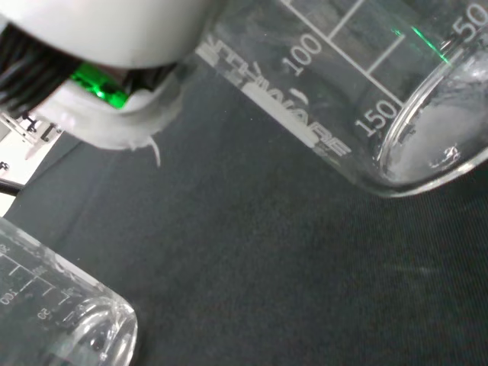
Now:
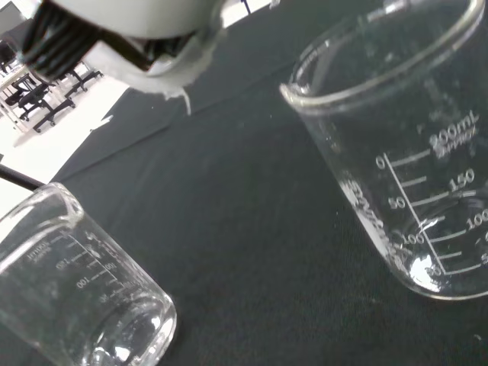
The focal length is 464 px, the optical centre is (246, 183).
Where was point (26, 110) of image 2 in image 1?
[32, 122]
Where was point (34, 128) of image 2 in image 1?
[42, 137]
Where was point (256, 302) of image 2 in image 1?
[238, 292]
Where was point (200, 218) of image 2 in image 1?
[170, 190]
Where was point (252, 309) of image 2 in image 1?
[234, 304]
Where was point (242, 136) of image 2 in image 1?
[218, 85]
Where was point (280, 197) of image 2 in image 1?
[264, 145]
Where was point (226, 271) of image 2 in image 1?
[200, 253]
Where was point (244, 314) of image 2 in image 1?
[223, 312]
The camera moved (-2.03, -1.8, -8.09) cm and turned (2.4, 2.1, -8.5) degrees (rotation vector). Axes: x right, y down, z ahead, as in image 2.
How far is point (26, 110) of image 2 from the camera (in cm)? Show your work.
Same point in image 1: (32, 122)
Lens distortion: small
With the camera's turn undone = (32, 122) rotated by (-2.4, -2.1, 8.5) degrees = (23, 108)
Parallax in x = 23 - 26 = -3 px, too small to triangulate
Depth ≈ 628.7 cm
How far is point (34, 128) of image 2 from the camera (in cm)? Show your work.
Same point in image 1: (42, 137)
Lens distortion: small
With the camera's turn undone = (42, 137) rotated by (-2.4, -2.1, 8.5) degrees = (30, 125)
Parallax in x = 30 - 34 = -4 px, too small to triangulate
Depth ≈ 596.0 cm
